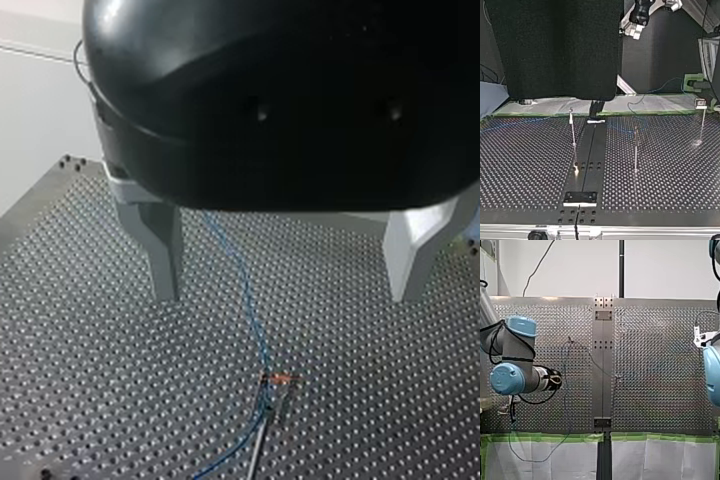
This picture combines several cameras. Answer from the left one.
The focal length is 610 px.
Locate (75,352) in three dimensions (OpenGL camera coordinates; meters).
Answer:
(-0.200, -0.137, -0.733)

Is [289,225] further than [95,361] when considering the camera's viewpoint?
Yes

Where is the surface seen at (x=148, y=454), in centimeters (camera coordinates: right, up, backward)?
(-9.5, -22.4, -62.7)

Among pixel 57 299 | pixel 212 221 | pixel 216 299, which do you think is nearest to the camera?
pixel 57 299

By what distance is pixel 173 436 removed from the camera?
0.65 meters

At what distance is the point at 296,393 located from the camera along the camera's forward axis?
736mm

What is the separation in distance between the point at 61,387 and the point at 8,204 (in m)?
1.26

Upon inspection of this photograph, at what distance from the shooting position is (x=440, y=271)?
102.4 centimetres

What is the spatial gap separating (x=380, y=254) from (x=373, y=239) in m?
0.05

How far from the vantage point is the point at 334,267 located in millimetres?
982

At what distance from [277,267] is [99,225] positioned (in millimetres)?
295

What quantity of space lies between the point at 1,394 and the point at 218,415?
0.24 m

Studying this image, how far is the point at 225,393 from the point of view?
0.72 metres

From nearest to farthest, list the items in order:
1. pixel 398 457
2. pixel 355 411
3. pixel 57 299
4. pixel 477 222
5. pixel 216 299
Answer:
pixel 398 457
pixel 355 411
pixel 57 299
pixel 216 299
pixel 477 222

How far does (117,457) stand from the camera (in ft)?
2.03

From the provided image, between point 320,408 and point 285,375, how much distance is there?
0.06m

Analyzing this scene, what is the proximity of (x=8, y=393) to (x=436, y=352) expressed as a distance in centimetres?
55.4

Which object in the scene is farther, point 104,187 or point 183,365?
point 104,187

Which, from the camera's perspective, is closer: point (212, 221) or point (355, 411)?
point (355, 411)

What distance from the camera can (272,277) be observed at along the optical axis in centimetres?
93.4

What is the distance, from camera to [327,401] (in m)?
0.73

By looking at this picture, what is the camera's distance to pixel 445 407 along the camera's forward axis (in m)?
0.75

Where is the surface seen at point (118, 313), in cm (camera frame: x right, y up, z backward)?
(-16.1, -9.7, -80.8)
